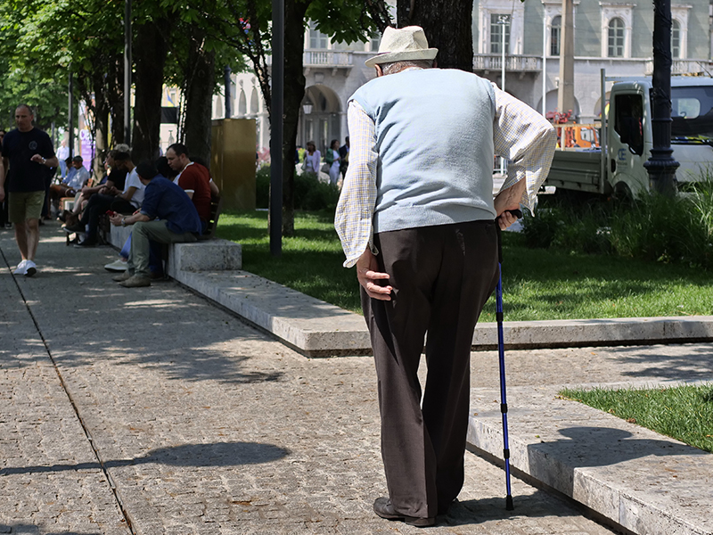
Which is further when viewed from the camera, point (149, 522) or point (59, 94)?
point (59, 94)

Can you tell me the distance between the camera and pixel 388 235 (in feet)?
14.4

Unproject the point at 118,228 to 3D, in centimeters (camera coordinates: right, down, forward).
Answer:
(-344, -56, 1679)

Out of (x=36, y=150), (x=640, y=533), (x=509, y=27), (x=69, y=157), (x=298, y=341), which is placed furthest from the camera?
(x=509, y=27)

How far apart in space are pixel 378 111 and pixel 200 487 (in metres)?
1.82

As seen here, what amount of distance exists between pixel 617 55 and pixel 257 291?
2430 inches

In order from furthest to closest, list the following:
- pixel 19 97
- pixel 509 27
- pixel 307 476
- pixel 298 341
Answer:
pixel 509 27, pixel 19 97, pixel 298 341, pixel 307 476

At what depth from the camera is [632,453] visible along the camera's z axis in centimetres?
487

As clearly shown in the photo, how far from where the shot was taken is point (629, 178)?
17442 mm

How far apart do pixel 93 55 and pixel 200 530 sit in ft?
84.0

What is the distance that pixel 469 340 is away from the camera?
4.53 meters

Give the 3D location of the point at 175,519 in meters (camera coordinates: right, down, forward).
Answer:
(-0.71, 0.99, 4.56)

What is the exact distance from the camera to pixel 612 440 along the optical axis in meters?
5.08

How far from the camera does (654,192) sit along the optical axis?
48.0 ft

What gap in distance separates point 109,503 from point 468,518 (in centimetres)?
147

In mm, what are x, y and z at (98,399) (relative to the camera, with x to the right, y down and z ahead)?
(-1513, 771, 6807)

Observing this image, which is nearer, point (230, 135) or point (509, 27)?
point (230, 135)

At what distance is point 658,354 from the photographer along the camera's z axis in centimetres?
831

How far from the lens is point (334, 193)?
84.0 feet

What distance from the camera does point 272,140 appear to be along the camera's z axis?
13.9m

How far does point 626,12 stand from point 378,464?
220 feet

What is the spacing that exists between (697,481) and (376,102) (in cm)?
189

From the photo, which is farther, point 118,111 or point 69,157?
point 69,157
